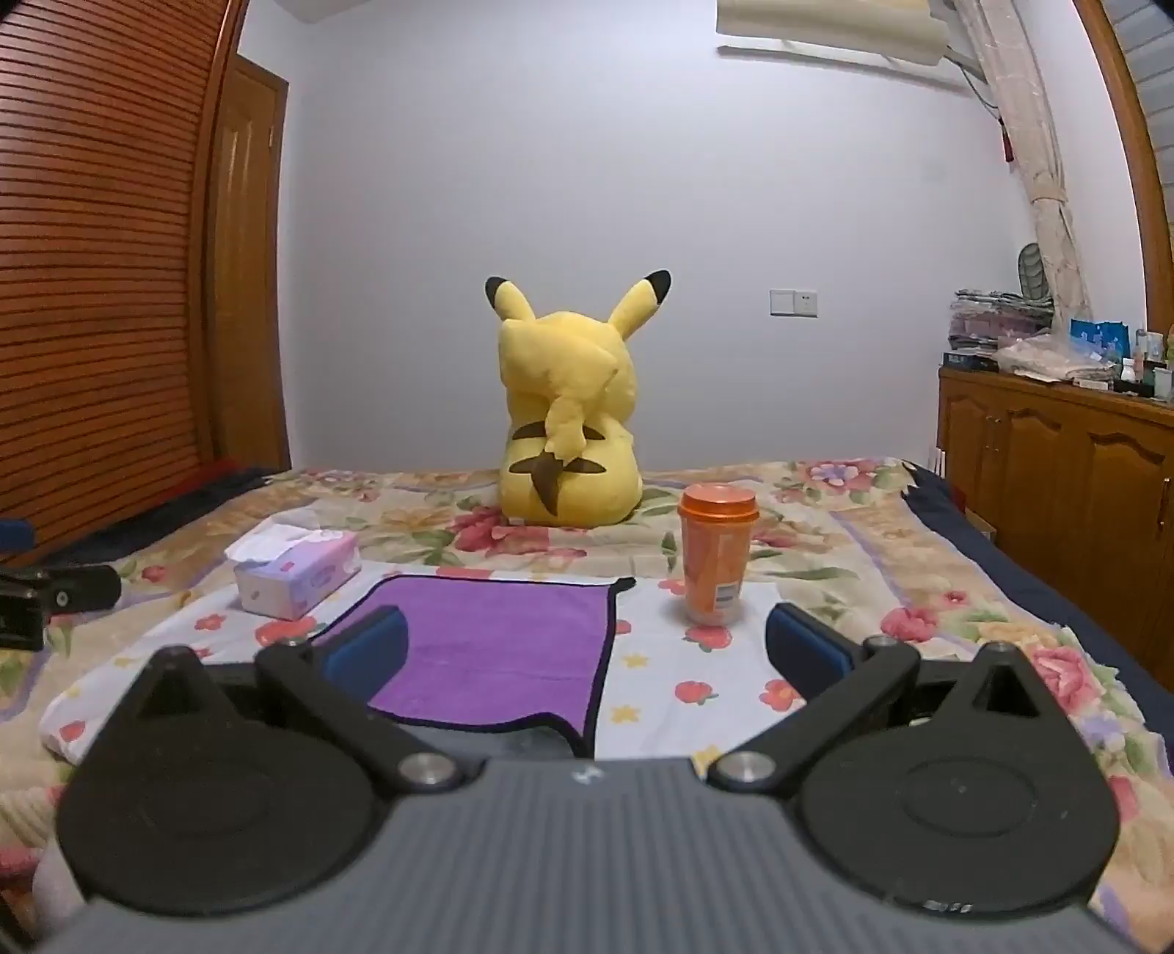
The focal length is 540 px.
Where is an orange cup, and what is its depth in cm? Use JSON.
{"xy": [719, 514], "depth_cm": 50.4}
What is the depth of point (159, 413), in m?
0.824
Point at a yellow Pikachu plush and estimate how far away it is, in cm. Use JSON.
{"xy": [569, 376], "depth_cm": 81.5}
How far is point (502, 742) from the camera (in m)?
0.348
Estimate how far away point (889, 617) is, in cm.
55.0
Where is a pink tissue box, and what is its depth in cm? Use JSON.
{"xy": [287, 588], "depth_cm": 51.8}
